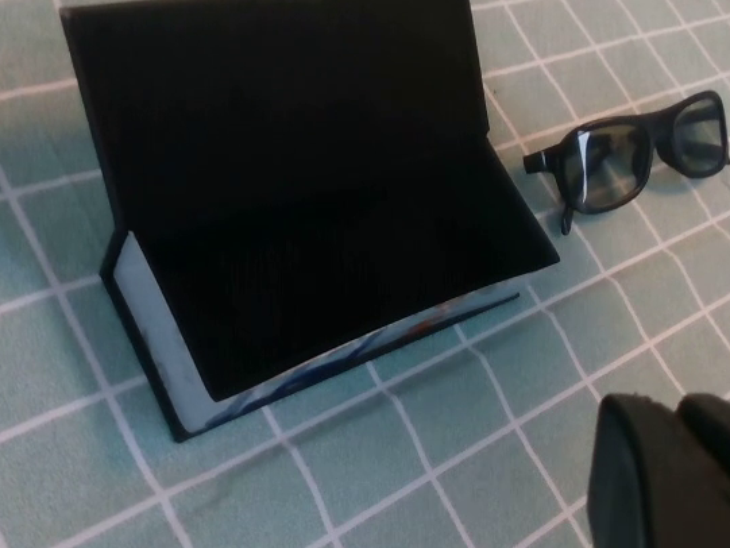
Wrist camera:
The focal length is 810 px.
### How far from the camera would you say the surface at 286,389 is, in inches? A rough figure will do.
Around 11 inches

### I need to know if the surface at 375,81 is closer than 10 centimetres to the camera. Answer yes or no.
No

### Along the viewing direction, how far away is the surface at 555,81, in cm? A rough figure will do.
Around 44 centimetres

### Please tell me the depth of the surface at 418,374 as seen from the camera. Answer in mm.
Around 323 millimetres

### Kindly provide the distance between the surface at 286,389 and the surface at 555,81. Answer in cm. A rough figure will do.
Around 24 centimetres

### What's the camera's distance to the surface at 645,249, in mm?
Around 407 millimetres

